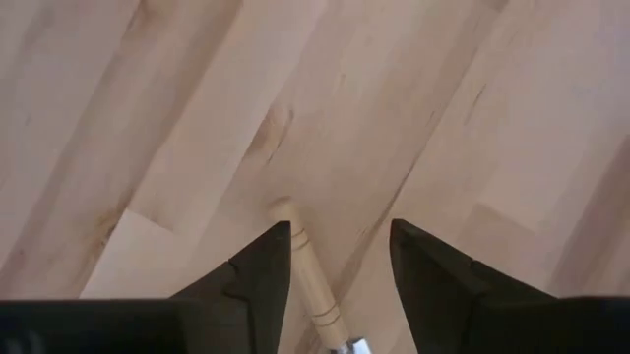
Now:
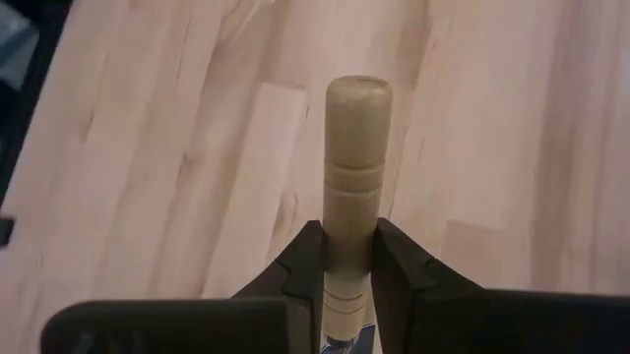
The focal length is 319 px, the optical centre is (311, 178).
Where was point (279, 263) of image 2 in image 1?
on the gripper
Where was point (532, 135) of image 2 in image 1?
[619, 129]
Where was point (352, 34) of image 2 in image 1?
out of view
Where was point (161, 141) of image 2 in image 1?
out of view
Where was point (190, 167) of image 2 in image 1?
[148, 21]
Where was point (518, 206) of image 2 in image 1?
[564, 211]
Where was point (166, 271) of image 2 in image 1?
[81, 163]
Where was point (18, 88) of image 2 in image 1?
out of view
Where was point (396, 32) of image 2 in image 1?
out of view
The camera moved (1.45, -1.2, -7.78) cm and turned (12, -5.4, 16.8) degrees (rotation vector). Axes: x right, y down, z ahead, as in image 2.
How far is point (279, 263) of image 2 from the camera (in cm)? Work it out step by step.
Match in image 1: it moves with the camera, so can't triangulate
Depth ≈ 7.2 cm
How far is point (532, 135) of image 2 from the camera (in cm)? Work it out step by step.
Match in image 1: (619, 129)
Lens distortion: small
Without the rotation = (619, 129) rotated by (-12, 5.4, -16.8) degrees = (648, 98)
Shift in x = 648 − 532 = 116 px
Pixels from centre = 648 − 311 = 337 px
Depth = (focal length × move right − pixels from centre × move ahead) / shift = (319 × 1.45 − 337 × (-7.78)) / 116 = (462.55 − (-2621.86)) / 116 = 3084.41 / 116 = 26.6 cm
